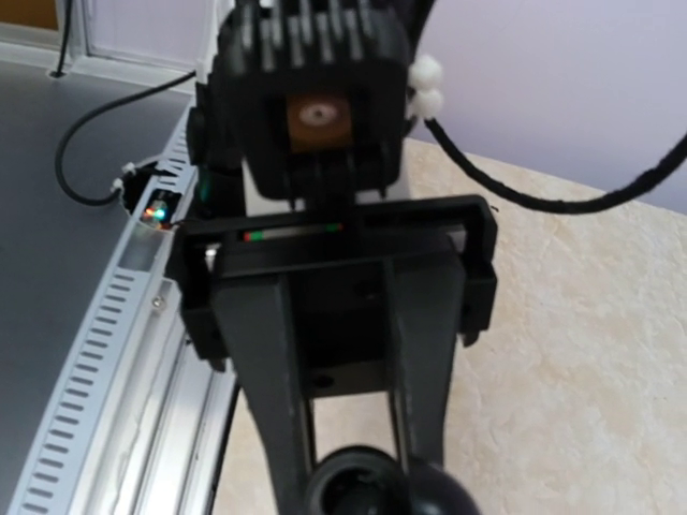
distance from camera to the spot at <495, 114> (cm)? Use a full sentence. By my estimate, the spot at <495, 114> is 66.1 centimeters from the camera.
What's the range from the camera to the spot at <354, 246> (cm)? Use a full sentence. Relative to the camera, the spot at <354, 246> sits at a depth of 15.0 centimeters.
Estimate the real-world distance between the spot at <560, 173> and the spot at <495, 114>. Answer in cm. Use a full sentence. A string stretched from the spot at <560, 173> to the spot at <495, 114> would measure 13.8 centimeters.
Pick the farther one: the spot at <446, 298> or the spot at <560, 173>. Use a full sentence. In this photo, of the spot at <446, 298> and the spot at <560, 173>, the more distant one is the spot at <560, 173>.
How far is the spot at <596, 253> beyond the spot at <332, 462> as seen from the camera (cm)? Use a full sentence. The range offset of the spot at <596, 253> beyond the spot at <332, 462> is 47.4 centimeters.
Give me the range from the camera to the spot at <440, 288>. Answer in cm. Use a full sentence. By my estimate, the spot at <440, 288> is 14.0 centimeters from the camera.
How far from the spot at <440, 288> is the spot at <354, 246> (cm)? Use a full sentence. The real-world distance between the spot at <354, 246> and the spot at <440, 288> is approximately 2.7 centimeters.
